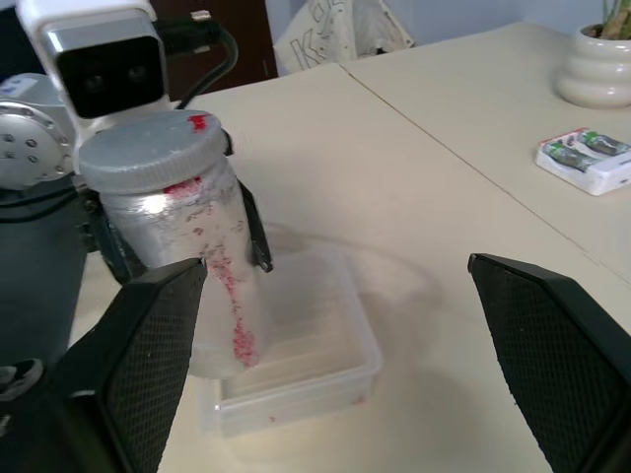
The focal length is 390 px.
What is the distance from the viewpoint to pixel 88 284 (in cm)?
35.0

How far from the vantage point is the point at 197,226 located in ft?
0.48

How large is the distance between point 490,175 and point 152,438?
1.377ft

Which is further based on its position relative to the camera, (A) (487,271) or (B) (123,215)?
(B) (123,215)

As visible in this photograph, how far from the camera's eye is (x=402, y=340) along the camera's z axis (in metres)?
0.27

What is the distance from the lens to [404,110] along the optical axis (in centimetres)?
56.1

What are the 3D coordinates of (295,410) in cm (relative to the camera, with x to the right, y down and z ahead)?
(-1.0, 10.9, 24.1)

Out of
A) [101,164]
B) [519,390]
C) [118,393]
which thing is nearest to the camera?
[118,393]

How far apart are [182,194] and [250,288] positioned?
60 mm

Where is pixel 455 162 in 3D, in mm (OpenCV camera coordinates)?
(162, -83, 440)

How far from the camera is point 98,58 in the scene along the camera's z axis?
0.15 metres

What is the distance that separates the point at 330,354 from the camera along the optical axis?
265 mm

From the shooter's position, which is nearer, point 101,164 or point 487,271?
point 487,271

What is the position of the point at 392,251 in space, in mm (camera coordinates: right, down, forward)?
(71, 14, 339)

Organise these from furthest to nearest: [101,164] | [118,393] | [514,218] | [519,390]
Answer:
[514,218] → [101,164] → [519,390] → [118,393]

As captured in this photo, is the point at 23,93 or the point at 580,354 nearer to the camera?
the point at 580,354

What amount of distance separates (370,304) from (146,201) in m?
0.20

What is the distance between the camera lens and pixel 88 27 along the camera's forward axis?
149 mm

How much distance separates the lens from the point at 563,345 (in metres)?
0.07

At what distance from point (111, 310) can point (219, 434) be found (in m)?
0.20

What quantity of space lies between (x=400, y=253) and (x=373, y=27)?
105.3cm

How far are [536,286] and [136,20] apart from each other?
17.1cm

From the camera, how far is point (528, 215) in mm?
357
